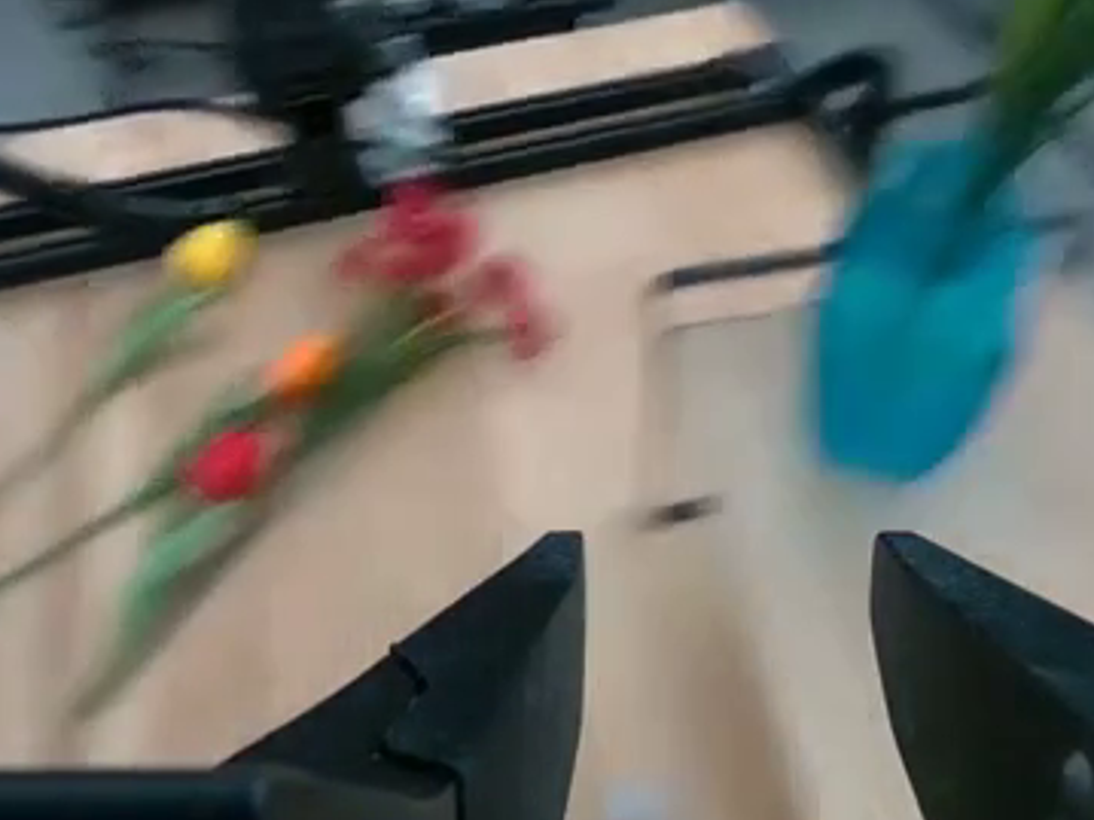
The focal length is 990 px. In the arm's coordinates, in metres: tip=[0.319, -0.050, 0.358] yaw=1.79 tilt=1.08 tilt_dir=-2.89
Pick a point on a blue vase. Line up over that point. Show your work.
Blue vase: pixel (934, 269)
Going straight down, the gripper lands: below the image
Offset right in the image: about 0.080 m
Offset up in the image: about 0.181 m
Image right, in the arm's axes = (cos(yaw), sin(yaw)) = (cos(1.79), sin(1.79)) = (-0.217, 0.976)
Image up, in the arm's axes = (-sin(yaw), cos(yaw)) = (-0.976, -0.217)
Move = offset right * image right + offset up * image up = 0.080 * (-0.217, 0.976) + 0.181 * (-0.976, -0.217) = (-0.194, 0.039) m
New position = tip + move = (0.319, -0.050) + (-0.194, 0.039) = (0.125, -0.011) m
Length of the move = sqrt((-0.194)^2 + 0.039^2) = 0.198 m
Already lined up (within 0.02 m)? 0.198 >= 0.02, so no
